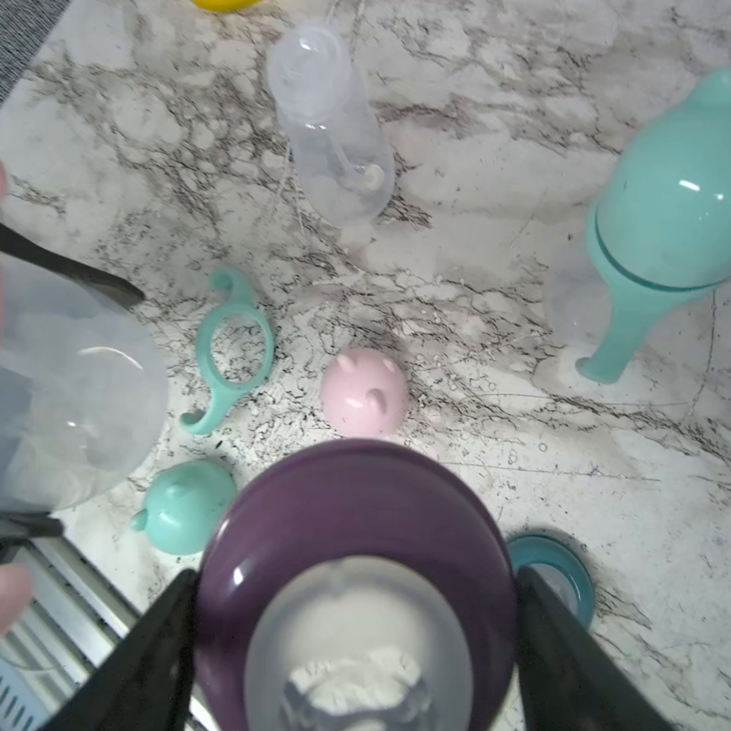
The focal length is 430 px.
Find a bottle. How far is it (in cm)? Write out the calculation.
Pixel: (341, 150)
Edge pixels: (289, 140), (370, 109)
Apparent size = √((370 - 289)² + (140 - 109)²) = 87 px
Physical size ≈ 5.9 cm
Depth = focal length · physical size / apparent size = 430 · 5.9 / 87 = 29.2 cm
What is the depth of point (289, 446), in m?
0.356
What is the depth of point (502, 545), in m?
0.082
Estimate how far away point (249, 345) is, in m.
0.383
